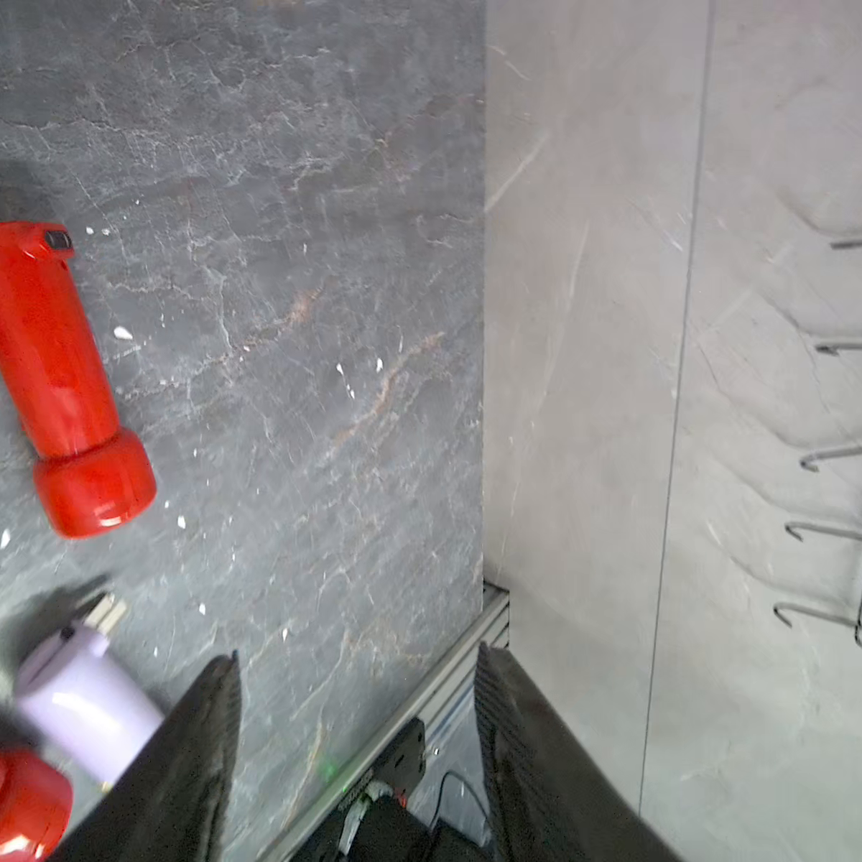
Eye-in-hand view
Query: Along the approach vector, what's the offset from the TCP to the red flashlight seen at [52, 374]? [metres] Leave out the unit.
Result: 0.112
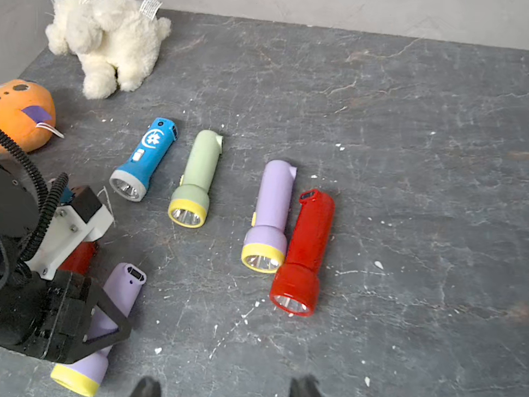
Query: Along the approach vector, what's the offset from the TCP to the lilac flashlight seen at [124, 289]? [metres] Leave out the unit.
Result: 0.247
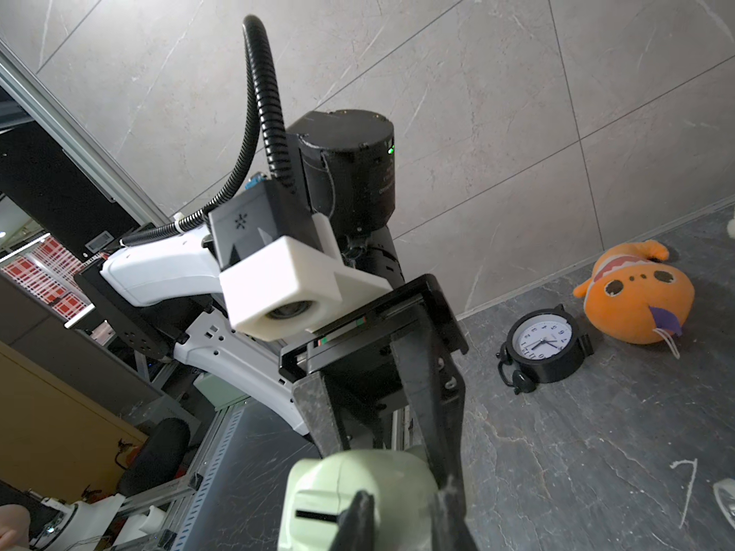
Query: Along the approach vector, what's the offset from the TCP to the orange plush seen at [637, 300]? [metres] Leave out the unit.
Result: 0.315
